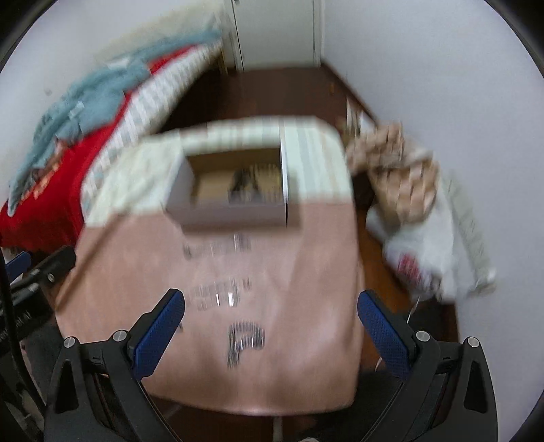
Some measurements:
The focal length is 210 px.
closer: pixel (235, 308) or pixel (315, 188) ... Pixel (235, 308).
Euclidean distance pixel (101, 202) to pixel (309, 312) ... 51 cm.
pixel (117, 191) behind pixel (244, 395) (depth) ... 18 cm.
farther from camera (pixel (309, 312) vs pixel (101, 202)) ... Pixel (101, 202).
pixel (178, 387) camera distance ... 21 cm.
